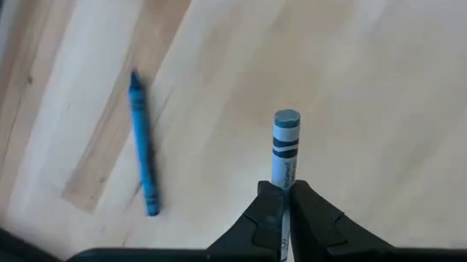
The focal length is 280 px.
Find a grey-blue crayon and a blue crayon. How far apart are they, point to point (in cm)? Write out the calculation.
Grey-blue crayon: at (284, 137), depth: about 9.1 cm
Blue crayon: at (136, 94), depth: about 16.4 cm
Difference across the image: about 8.6 cm
Depth difference = 16.4 - 9.1 = 7.3 cm
Total distance = sqrt(difference across the image^2 + depth difference^2) = sqrt(8.6^2 + 7.3^2) = 11.3 cm
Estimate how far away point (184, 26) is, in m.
0.155
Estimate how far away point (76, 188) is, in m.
0.192
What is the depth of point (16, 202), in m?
0.199
